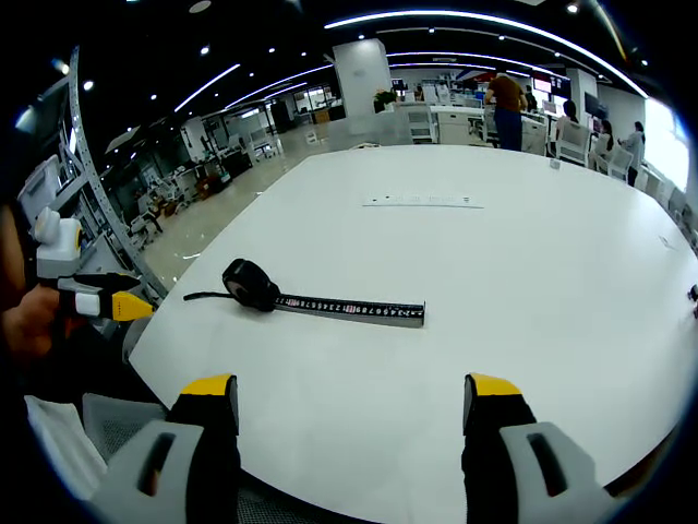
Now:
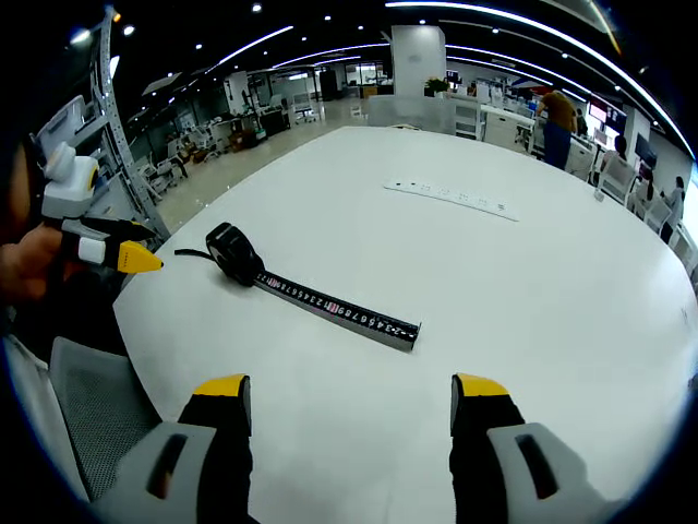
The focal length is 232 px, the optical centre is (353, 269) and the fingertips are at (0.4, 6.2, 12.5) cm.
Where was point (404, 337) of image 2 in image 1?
[415, 316]
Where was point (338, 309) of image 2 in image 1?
[355, 309]
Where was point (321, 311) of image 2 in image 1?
[340, 314]
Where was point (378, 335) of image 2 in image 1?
[394, 320]
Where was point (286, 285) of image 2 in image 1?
[305, 301]
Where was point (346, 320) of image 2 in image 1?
[364, 316]
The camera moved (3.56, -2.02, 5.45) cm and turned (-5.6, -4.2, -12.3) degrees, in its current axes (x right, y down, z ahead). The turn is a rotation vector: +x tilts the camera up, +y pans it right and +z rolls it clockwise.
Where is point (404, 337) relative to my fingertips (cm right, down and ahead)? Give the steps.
In image 1: (415, 316)
Lens distortion: small
With the camera's turn undone = (415, 316) rotated by (5.6, 4.2, 12.3) degrees = (423, 308)
Shift in y = 308 - 337 = -29 px
Pixels from centre = 308 - 269 = 39 px
Depth = (focal length * move down - pixels from centre * move ahead) / shift = (232 * (-2.02) - 39 * 5.45) / (-29) = (-468.64 - 212.55) / (-29) = -681.19 / (-29) = 23.5 cm
Right of the camera ≈ 5.4 cm
Down from the camera ≈ 7.2 cm
Offset = (right, down, depth) - fingertips = (5.4, 7.2, 23.5) - (0.4, 6.2, 12.5) = (5.0, 1.0, 11.0) cm
Between the fingers? no
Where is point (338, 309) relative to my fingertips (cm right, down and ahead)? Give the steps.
In image 1: (355, 309)
Lens distortion: small
With the camera's turn undone = (355, 309) rotated by (5.6, 4.2, 12.3) degrees = (366, 288)
Shift in x = 366 - 338 = 28 px
Pixels from centre = 366 - 353 = 13 px
Depth = (focal length * move right - pixels from centre * move ahead) / shift = (232 * 3.56 - 13 * 5.45) / 28 = (825.92 - 70.85) / 28 = 755.07 / 28 = 27.0 cm
Right of the camera = (x - centre x) * depth / focal length = (338 - 353) * 27.0 / 232 = -1.7 cm
Down from the camera = (y - centre y) * depth / focal length = (309 - 269) * 27.0 / 232 = 4.7 cm
Offset = (right, down, depth) - fingertips = (-1.7, 4.7, 27.0) - (0.4, 6.2, 12.5) = (-2.1, -1.5, 14.5) cm
Between the fingers? no
